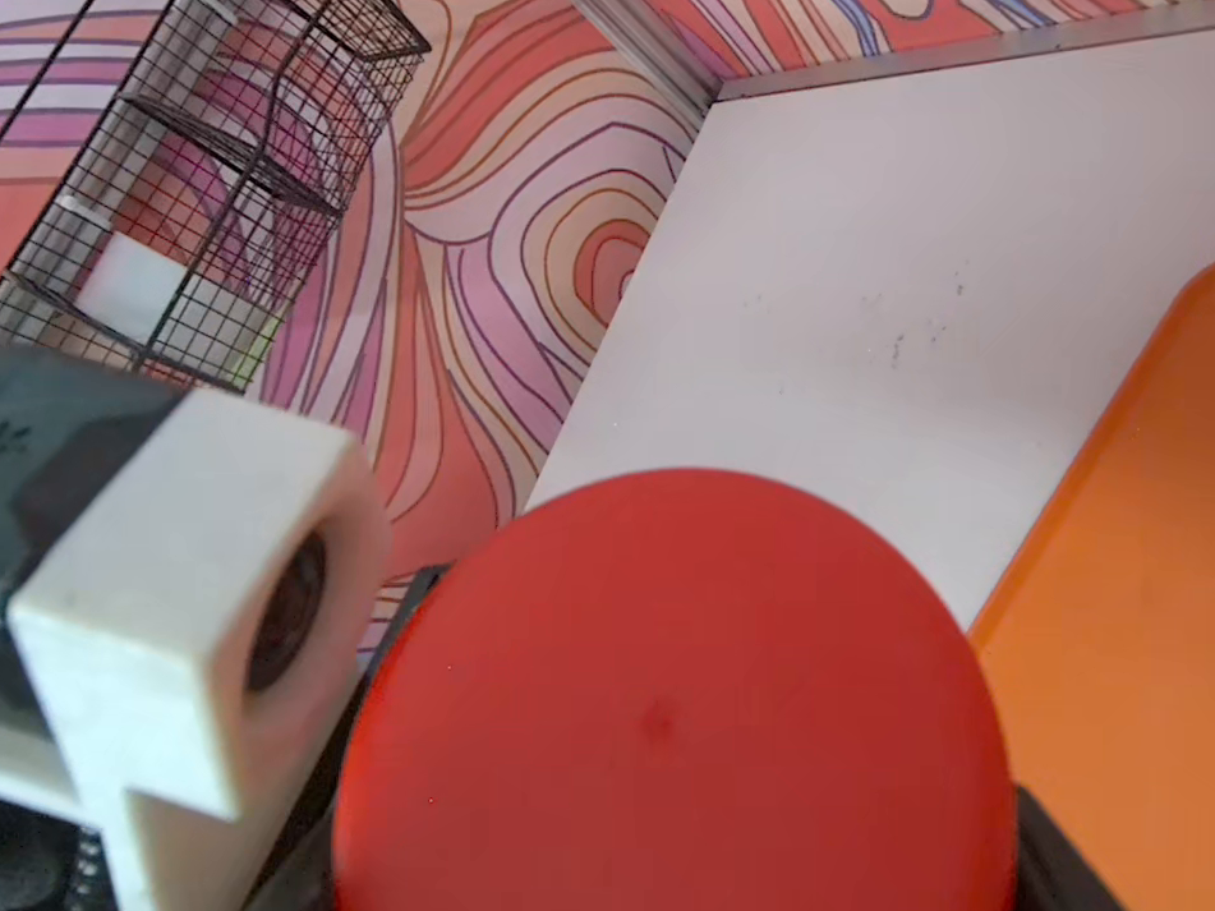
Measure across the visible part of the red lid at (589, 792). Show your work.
True size ≈ 5.7 cm
Edge pixels: (340, 792), (1015, 792)
Size in the image = 1015 − 340 = 675 px
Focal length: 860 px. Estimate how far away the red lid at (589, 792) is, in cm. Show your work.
Distance = focal length × true size / size in the image = 860 × 5.7 / 675 = 7.3 cm
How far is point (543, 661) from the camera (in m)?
0.077
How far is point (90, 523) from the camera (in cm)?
8.8
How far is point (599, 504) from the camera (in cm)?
8.7
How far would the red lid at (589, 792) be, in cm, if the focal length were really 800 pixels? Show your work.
Distance = focal length × true size / size in the image = 800 × 5.7 / 675 = 6.8 cm
